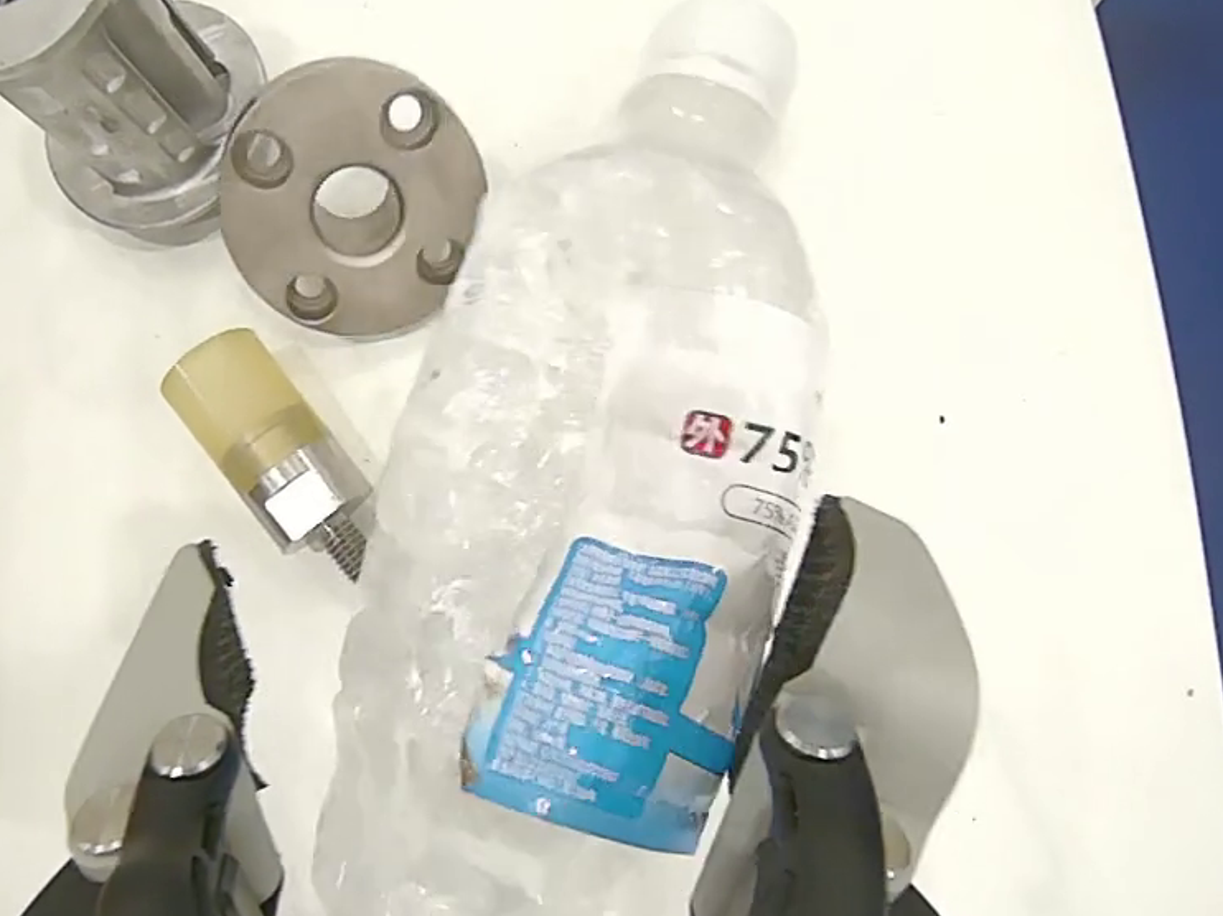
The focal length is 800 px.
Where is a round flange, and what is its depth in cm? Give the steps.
Position in the image: (370, 261)
Opposite edges: (308, 325), (387, 64)
Size in pixels = √((387 - 308)² + (325 - 64)²) = 273 px
Real size ≈ 5.7 cm
Distance = focal length · real size / size in pixels = 800 · 5.7 / 273 = 16.7 cm
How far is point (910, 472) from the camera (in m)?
0.175
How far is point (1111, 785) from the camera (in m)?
0.165
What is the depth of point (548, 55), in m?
0.191
